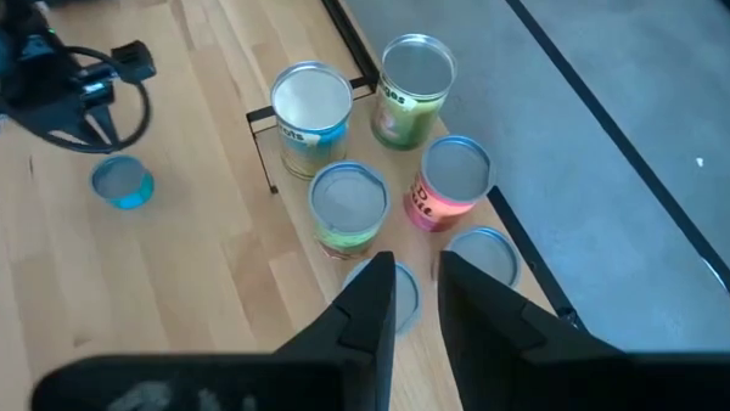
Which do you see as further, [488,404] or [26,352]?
[26,352]

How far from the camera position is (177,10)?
65.4 centimetres

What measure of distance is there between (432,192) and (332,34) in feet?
1.47

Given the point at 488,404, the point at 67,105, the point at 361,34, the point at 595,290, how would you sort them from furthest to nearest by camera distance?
the point at 595,290
the point at 361,34
the point at 67,105
the point at 488,404

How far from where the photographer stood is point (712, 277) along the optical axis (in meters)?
1.47

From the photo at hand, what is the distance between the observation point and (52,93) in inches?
13.60

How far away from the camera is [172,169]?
55.1cm

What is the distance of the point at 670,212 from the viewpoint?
5.123 ft

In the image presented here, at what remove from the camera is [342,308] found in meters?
0.07

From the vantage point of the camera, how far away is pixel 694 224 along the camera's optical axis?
1549 millimetres

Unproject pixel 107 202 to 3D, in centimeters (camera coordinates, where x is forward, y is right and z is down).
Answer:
(52.6, -34.0, -0.4)

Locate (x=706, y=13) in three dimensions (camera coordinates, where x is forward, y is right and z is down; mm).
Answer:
(2024, 1783, -1001)

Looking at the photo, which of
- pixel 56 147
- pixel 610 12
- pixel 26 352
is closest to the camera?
pixel 26 352

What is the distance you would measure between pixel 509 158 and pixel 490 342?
1.61 metres

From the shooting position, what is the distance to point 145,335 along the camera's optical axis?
0.47 metres

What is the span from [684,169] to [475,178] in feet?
6.02

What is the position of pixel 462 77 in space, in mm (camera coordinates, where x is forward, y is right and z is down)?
(1698, 422, -552)

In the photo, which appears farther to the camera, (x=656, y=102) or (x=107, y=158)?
(x=656, y=102)

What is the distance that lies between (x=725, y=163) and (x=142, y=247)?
7.261 feet

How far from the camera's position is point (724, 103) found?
1.81 metres

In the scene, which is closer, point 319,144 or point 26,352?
point 319,144

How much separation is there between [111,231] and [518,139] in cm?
149.1

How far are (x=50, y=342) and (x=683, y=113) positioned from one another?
2317mm
